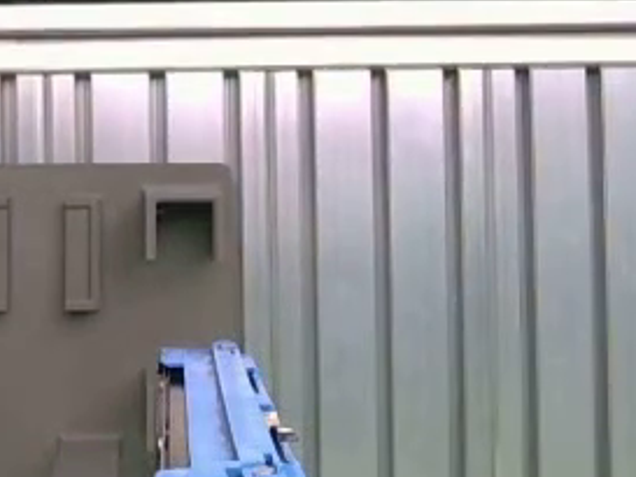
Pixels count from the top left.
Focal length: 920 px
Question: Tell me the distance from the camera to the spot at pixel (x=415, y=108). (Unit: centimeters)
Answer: Around 51.1 cm.

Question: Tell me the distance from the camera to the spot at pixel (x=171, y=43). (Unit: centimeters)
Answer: Around 48.1 cm.

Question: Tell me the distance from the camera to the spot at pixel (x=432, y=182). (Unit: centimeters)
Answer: Around 51.6 cm.

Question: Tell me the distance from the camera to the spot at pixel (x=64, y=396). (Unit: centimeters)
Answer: Around 47.4 cm.

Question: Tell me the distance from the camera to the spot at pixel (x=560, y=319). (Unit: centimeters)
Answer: Around 53.5 cm.

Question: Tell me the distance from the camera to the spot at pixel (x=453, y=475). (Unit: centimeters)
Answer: Around 52.9 cm.

